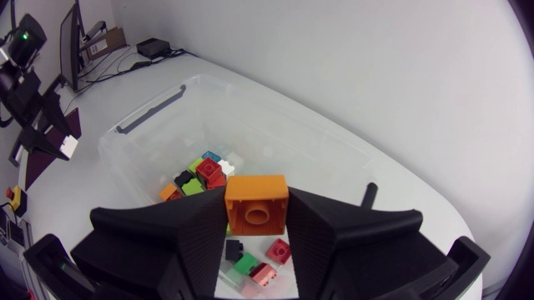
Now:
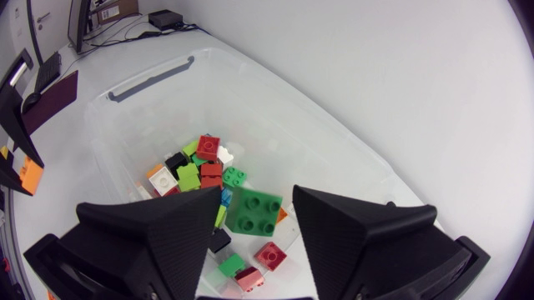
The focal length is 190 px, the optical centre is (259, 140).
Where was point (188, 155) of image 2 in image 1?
[194, 172]
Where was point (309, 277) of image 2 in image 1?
hidden
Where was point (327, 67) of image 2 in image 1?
[310, 70]
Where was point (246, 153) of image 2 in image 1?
[245, 163]
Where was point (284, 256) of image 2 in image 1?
hidden
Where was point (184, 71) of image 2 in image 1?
[179, 98]
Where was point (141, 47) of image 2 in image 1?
[135, 79]
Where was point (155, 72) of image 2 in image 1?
[154, 104]
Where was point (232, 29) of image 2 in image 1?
[217, 49]
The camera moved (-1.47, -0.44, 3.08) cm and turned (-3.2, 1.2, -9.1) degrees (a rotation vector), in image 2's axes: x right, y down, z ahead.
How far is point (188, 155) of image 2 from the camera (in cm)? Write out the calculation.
In image 1: (194, 172)
Lens distortion: small
Without the rotation = (194, 172) rotated by (3.2, -1.2, 9.1) degrees = (187, 150)
Disparity in y = 150 − 155 = -5 px, too small to triangulate
Estimated depth ≈ 28.6 cm
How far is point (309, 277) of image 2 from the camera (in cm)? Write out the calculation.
In image 1: hidden, so can't triangulate
Estimated depth ≈ 22.5 cm
